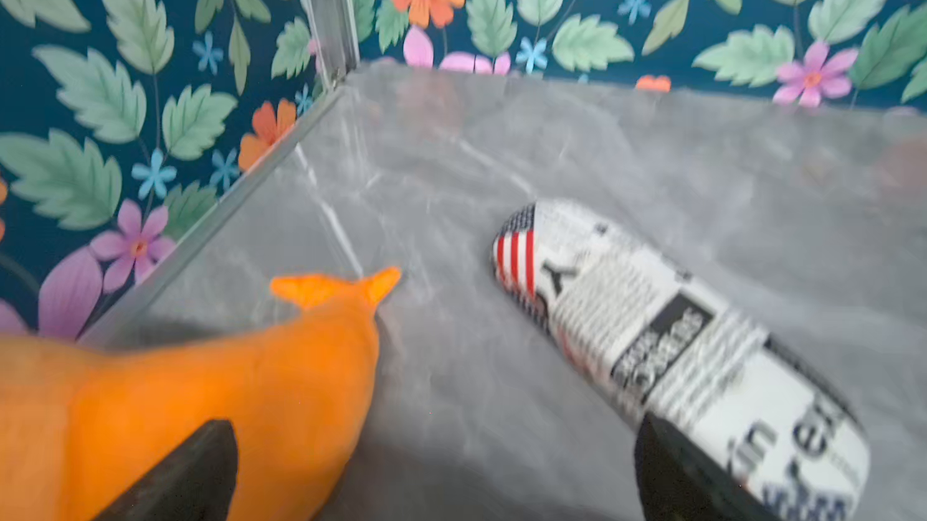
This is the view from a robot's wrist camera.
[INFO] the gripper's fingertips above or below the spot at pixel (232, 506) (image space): above
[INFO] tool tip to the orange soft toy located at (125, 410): 94 mm
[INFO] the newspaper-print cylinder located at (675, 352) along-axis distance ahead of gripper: 61 mm
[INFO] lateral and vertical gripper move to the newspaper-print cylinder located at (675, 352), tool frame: 91 mm to the right; 37 mm down
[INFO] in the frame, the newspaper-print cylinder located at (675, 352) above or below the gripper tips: above
